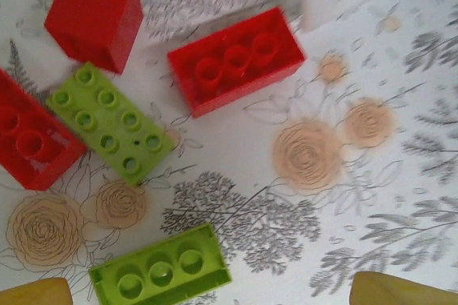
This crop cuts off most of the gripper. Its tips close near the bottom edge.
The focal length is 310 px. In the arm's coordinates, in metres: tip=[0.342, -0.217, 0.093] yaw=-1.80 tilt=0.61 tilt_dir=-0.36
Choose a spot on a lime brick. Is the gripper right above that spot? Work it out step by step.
Lime brick: at (160, 274)
Where the gripper would land: (198, 264)
Gap right in the picture ≈ -0.019 m
Gap up in the picture ≈ -0.005 m
Picture right, in the arm's axes = (cos(yaw), sin(yaw)) = (cos(-1.80), sin(-1.80)) = (-0.227, -0.974)
Picture up, in the arm's axes = (-sin(yaw), cos(yaw)) = (0.974, -0.227)
Move = gap right × picture right + gap up × picture up = -0.019 × (-0.227, -0.974) + (-0.005) × (0.974, -0.227) = (-0.001, 0.020) m
Goal = tip + move = (0.342, -0.217) + (-0.001, 0.020) = (0.341, -0.197) m
Distance to move = √((-0.001)² + 0.020²) = 0.02002 m
Lined up (within 0.02 m)? 0.02002 ≥ 0.02, so no
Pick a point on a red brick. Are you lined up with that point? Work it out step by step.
Red brick: at (94, 20)
Where the gripper would land: (198, 264)
Gap right in the picture ≈ -0.049 m
Gap up in the picture ≈ 0.114 m
Picture right, in the arm's axes = (cos(yaw), sin(yaw)) = (cos(-1.80), sin(-1.80)) = (-0.227, -0.974)
Picture up, in the arm's axes = (-sin(yaw), cos(yaw)) = (0.974, -0.227)
Move = gap right × picture right + gap up × picture up = -0.049 × (-0.227, -0.974) + 0.114 × (0.974, -0.227) = (0.122, 0.022) m
Goal = tip + move = (0.342, -0.217) + (0.122, 0.022) = (0.464, -0.195) m
Distance to move = √(0.122² + 0.022²) = 0.124 m
Lined up (within 0.02 m)? 0.124 ≥ 0.02, so no
